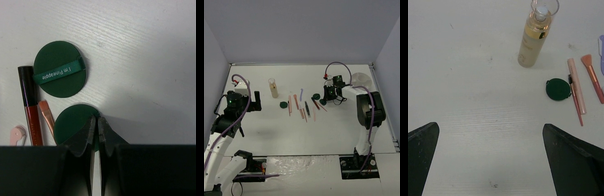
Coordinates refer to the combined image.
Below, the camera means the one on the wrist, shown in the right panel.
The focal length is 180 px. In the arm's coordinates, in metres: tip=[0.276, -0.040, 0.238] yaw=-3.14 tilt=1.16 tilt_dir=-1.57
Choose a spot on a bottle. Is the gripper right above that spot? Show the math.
Bottle: at (534, 37)
Where the gripper would land: (493, 144)
Gap right in the picture ~ 0.068 m
Gap up in the picture ~ 0.168 m
Picture right, in the arm's axes = (cos(yaw), sin(yaw)) = (cos(-3.14), sin(-3.14)) = (-1.000, -0.002)
Picture up, in the arm's axes = (-sin(yaw), cos(yaw)) = (0.002, -1.000)
Move = gap right * picture right + gap up * picture up = 0.068 * (-1.000, -0.002) + 0.168 * (0.002, -1.000) = (-0.068, -0.168) m
Target = tip + move = (0.276, -0.040) + (-0.068, -0.168) = (0.208, -0.208) m
Length of the move = sqrt((-0.068)**2 + (-0.168)**2) = 0.181 m
Lined up (within 0.02 m)? 0.181 >= 0.02, so no
